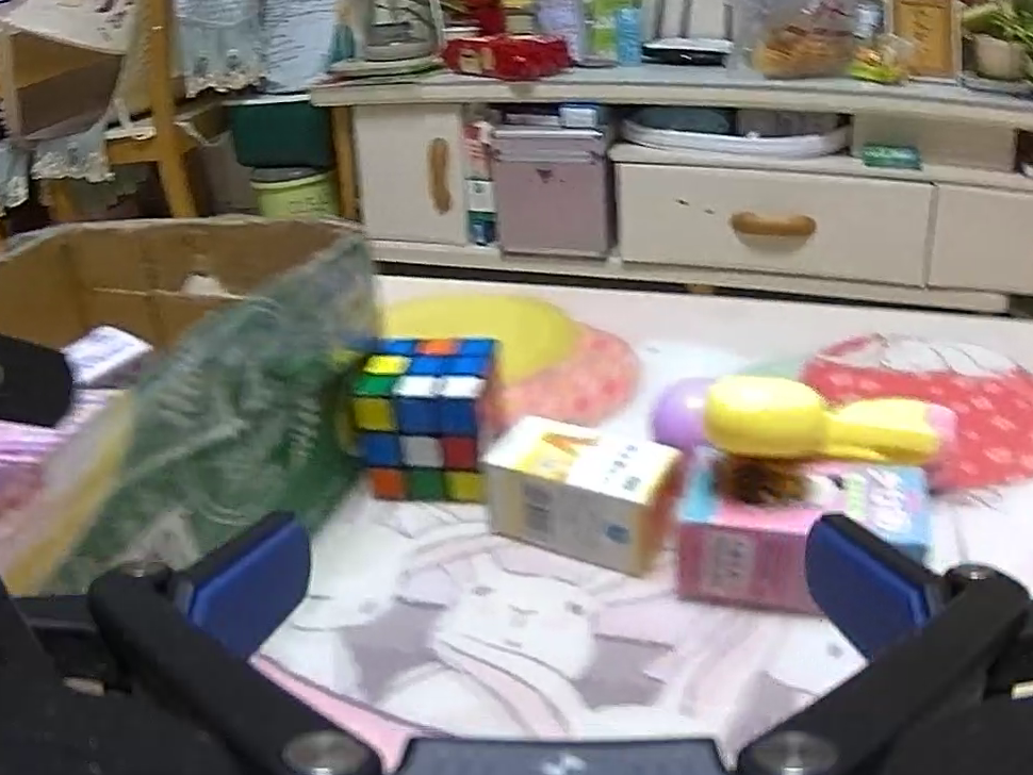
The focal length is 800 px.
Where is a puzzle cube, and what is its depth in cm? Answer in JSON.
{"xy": [427, 417], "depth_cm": 29.5}
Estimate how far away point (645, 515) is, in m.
0.256
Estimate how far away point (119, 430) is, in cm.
19.0
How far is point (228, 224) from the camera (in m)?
0.335
